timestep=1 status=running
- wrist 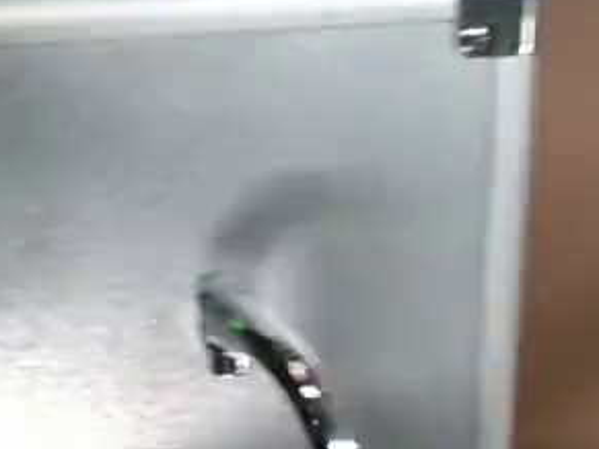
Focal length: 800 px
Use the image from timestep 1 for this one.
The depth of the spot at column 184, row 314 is 0.179 m.
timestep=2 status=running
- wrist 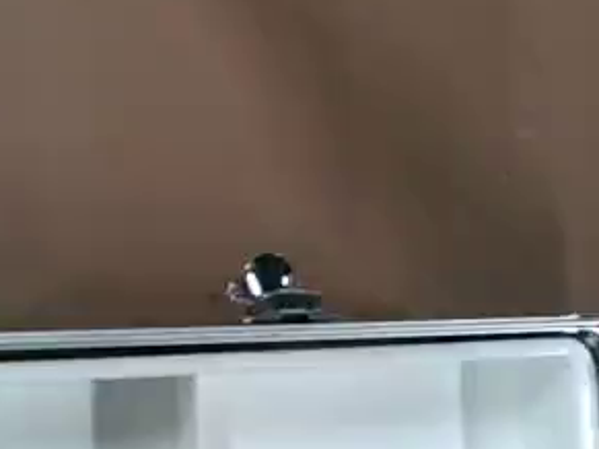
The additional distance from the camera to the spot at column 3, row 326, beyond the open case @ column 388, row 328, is 0.069 m.
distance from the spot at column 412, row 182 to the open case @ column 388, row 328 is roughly 0.159 m
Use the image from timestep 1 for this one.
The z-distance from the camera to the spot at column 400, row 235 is 0.189 m.
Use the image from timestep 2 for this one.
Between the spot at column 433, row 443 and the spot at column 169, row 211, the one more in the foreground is the spot at column 433, row 443.
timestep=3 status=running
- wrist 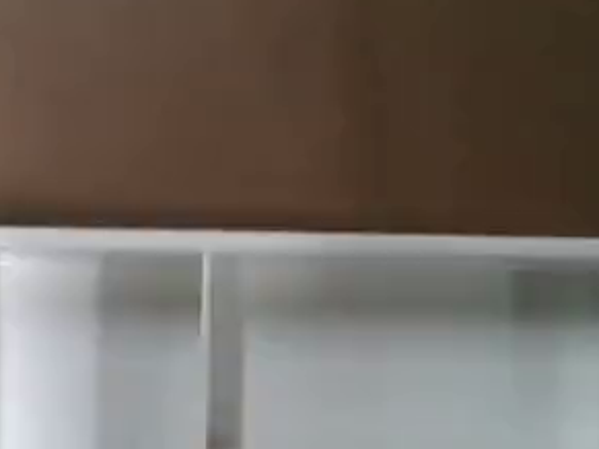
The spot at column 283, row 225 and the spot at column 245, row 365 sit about 0.050 m from each other.
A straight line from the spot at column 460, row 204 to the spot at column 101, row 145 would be 0.126 m long.
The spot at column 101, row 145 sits 0.272 m from the camera.
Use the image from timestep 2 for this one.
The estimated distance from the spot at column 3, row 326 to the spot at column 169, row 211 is 0.092 m.
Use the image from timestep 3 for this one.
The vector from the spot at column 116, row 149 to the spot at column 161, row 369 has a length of 0.077 m.
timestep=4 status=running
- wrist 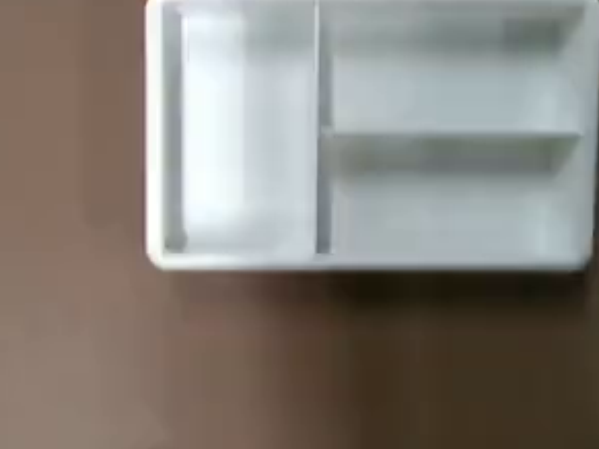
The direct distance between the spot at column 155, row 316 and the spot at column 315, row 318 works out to 0.092 m.
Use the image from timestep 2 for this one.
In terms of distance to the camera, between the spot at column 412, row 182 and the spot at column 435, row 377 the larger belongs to the spot at column 412, row 182.
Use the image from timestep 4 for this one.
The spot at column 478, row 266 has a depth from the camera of 0.443 m.
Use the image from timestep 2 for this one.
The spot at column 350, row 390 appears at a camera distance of 0.303 m.
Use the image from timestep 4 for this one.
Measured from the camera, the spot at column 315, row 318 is 0.461 m away.
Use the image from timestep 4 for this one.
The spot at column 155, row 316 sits 0.451 m from the camera.
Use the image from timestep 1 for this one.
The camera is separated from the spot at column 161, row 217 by 0.173 m.
